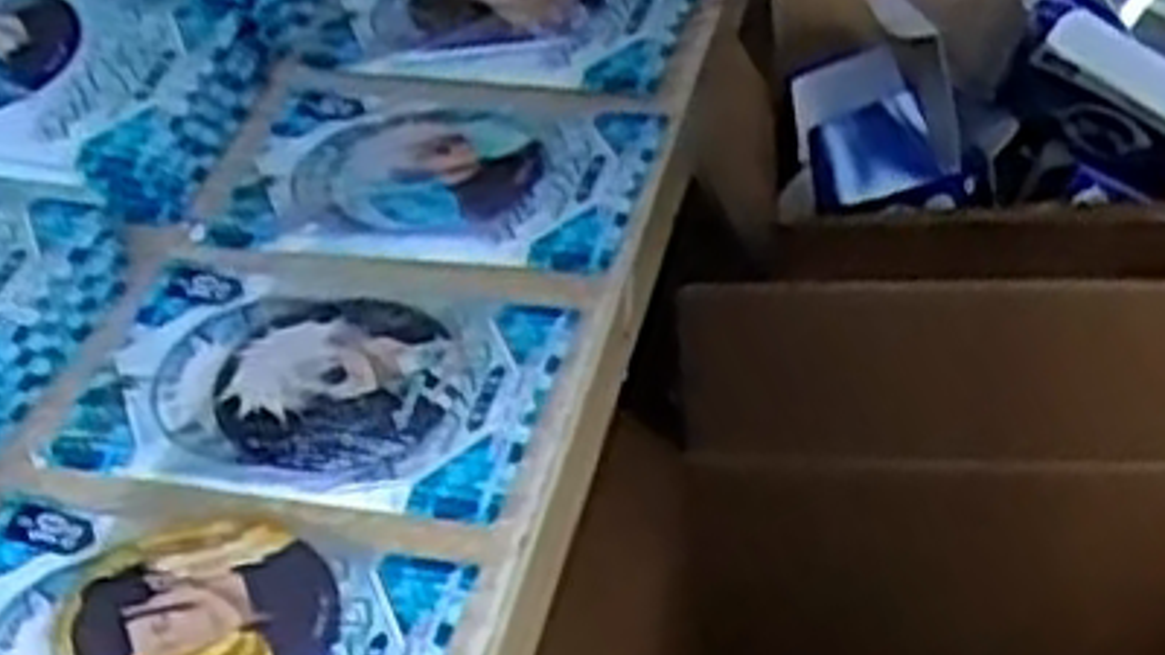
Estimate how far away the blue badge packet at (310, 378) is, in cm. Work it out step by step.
Endpoints: (107, 361), (542, 418)
Actual size ≈ 9.9 cm
Size in the image = sqrt((542 - 107)^2 + (418 - 361)^2) = 439 px
Focal length ≈ 1790 px
Distance = focal length * actual size / size in the image = 1790 * 9.9 / 439 = 40.4 cm
